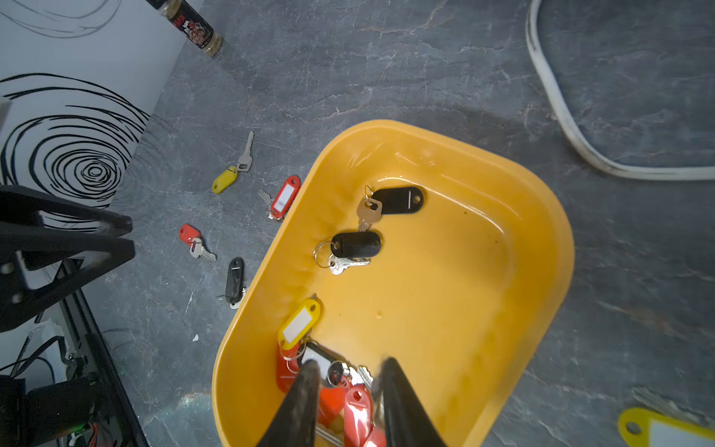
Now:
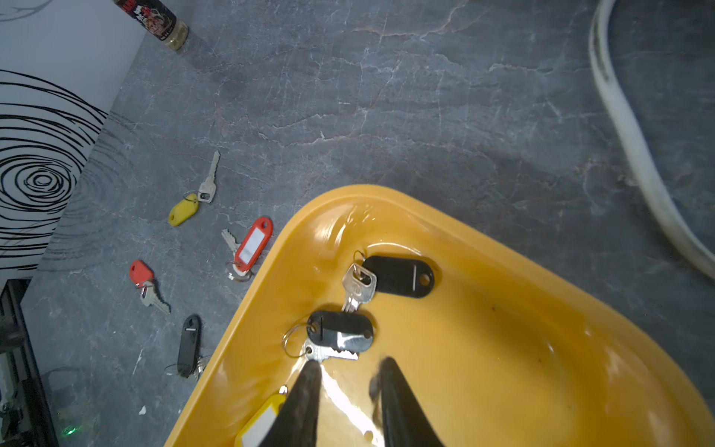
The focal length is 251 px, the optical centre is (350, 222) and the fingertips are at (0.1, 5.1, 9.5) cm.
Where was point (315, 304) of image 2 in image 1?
[337, 229]
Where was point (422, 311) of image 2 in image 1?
[415, 222]
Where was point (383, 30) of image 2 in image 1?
[382, 28]
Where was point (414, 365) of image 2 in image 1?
[410, 260]
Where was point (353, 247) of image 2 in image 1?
[364, 184]
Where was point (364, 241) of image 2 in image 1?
[372, 179]
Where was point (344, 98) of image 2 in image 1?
[354, 81]
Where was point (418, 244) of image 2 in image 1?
[411, 175]
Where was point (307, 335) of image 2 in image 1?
[331, 251]
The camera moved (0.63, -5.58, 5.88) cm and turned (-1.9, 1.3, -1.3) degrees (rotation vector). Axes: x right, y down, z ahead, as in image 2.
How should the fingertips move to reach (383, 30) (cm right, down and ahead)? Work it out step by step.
In image 1: (382, 28)
Lens distortion: small, but non-square pixels can throw off triangulation
Depth by eye ≈ 20.5 cm
Right of the camera ≈ 2.7 cm
Down from the camera ≈ -14.6 cm
Offset = (right, down, depth) - fingertips = (2.7, -14.6, 20.5) - (0.1, 5.1, 9.5) = (2.6, -19.7, 11.0) cm
Between the fingers? no
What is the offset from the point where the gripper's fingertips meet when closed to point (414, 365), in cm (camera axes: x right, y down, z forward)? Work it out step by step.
In image 1: (410, 260)
Lens distortion: small
Without the rotation = (410, 260) rotated by (1.9, -1.3, 1.3) degrees = (403, 253)
Disparity in y = 253 - 365 = -112 px
Pixels from centre = 253 - 222 = 31 px
Depth = (focal length · move down - pixels from centre · move ahead) / disparity = (251 · (-5.58) - 31 · 5.88) / (-112) = (-1400.58 - 182.28) / (-112) = -1582.86 / (-112) = 14.1 cm
Right of the camera ≈ 3.6 cm
Down from the camera ≈ 7.5 cm
Offset = (right, down, depth) - fingertips = (3.6, 7.5, 14.1) - (0.1, 5.1, 9.5) = (3.5, 2.4, 4.6) cm
Between the fingers? no
